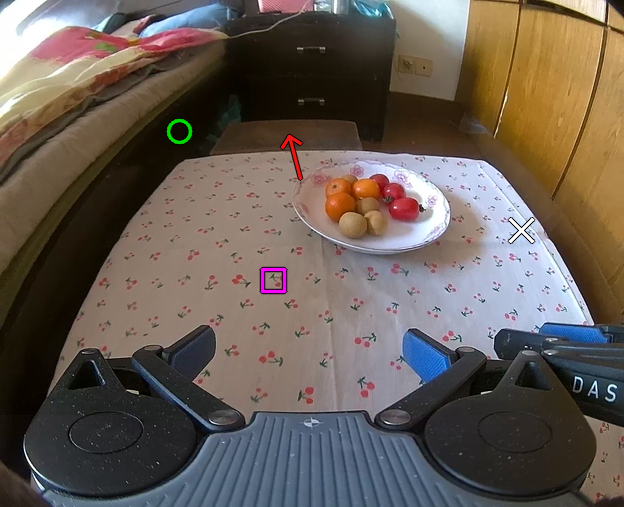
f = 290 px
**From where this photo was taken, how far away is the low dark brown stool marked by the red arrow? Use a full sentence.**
The low dark brown stool marked by the red arrow has a depth from the camera of 51.9 cm.

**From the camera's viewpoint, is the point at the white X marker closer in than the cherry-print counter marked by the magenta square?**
No.

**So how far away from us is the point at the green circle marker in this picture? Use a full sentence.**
The distance between the camera and the point at the green circle marker comes out to 54.4 cm.

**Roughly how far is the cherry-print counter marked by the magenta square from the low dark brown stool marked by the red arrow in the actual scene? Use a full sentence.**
The actual distance between the cherry-print counter marked by the magenta square and the low dark brown stool marked by the red arrow is close to 35.2 cm.

